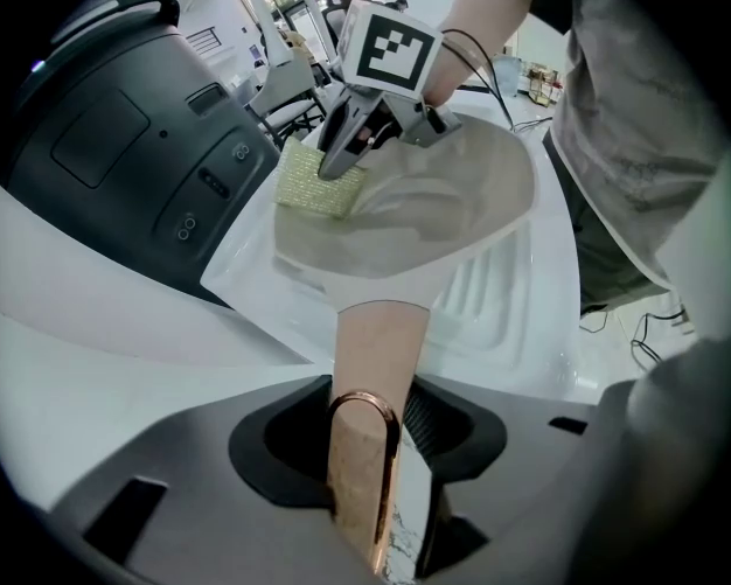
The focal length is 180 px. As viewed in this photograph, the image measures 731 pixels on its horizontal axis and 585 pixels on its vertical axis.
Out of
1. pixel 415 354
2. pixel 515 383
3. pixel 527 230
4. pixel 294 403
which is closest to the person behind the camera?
pixel 294 403

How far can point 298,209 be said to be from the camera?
23.1 cm

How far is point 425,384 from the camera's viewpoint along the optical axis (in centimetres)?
7.8

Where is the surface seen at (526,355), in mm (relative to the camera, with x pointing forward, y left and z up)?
(111, -132, -52)

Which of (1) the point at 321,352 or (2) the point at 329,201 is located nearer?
(1) the point at 321,352

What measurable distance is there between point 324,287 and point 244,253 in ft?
0.552

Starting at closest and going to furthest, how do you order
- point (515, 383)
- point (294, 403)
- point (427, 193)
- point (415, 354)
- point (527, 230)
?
point (294, 403), point (415, 354), point (515, 383), point (527, 230), point (427, 193)

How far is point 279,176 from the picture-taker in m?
0.180

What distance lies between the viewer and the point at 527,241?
144mm

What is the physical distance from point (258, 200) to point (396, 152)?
0.249m

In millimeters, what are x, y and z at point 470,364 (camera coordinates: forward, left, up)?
(125, -85, -59)

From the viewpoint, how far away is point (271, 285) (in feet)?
0.676

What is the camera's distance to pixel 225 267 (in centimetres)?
24.0

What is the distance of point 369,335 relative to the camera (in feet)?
0.299

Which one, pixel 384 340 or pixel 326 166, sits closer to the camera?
pixel 384 340

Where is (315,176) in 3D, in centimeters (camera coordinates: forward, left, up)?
(19.8, 6.4, 14.8)

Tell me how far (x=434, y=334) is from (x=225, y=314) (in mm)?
276

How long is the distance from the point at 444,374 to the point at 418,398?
6.6 centimetres

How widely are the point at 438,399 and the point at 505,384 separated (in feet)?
0.317

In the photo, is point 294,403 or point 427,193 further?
point 427,193

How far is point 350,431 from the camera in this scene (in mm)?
69

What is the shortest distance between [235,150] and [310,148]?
0.318 meters

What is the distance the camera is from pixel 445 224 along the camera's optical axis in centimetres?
20.4
